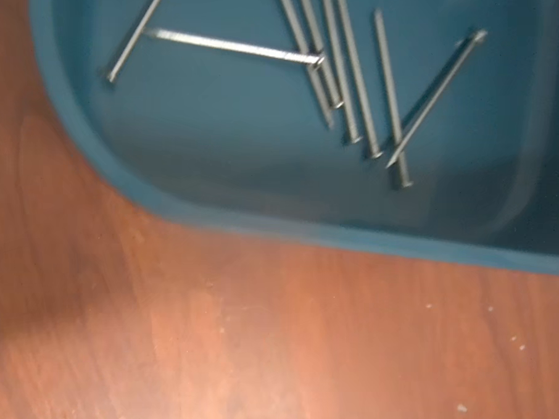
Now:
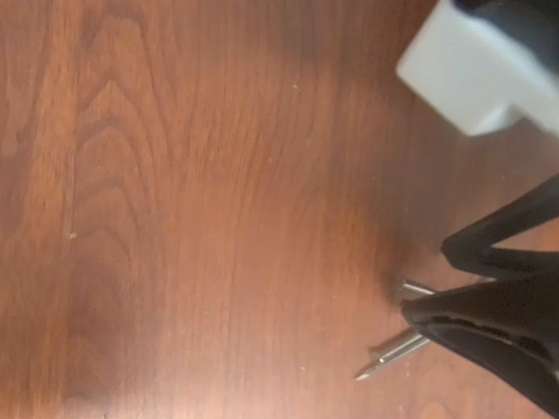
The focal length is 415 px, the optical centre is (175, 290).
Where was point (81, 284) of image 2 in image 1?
out of view
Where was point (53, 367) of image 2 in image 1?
out of view
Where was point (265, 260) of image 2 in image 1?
out of view
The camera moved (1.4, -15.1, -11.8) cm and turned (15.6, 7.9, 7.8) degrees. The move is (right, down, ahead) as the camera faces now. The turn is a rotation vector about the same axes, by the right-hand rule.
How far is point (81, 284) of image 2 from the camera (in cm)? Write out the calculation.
Match in image 1: out of view, so can't triangulate
Depth ≈ 18.5 cm
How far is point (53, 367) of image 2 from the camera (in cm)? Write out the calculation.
Match in image 1: out of view, so can't triangulate
Depth ≈ 18.4 cm
